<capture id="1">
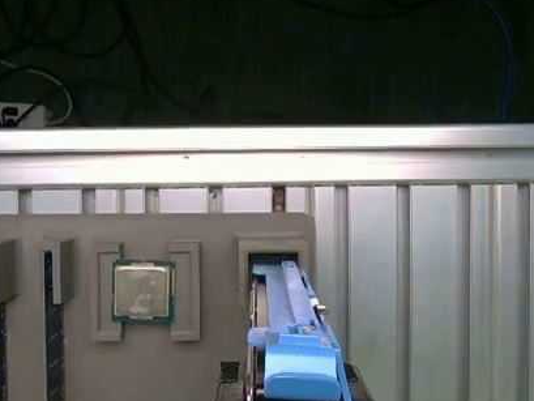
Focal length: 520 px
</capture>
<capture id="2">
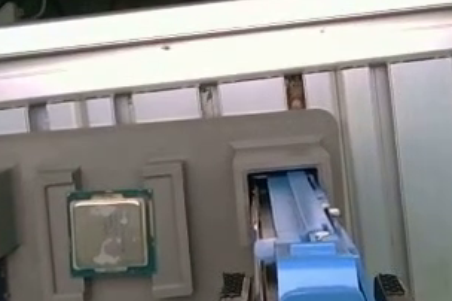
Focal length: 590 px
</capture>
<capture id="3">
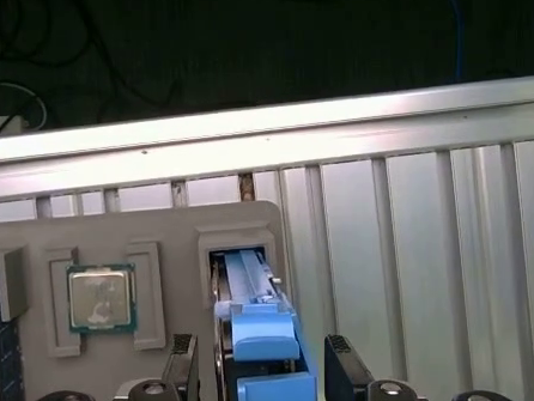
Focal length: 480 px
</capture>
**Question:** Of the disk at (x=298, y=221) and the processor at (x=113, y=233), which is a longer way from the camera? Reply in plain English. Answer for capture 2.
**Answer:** The processor is the farther one.

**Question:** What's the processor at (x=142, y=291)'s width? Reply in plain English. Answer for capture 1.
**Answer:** I'd put it at 3.6 cm.

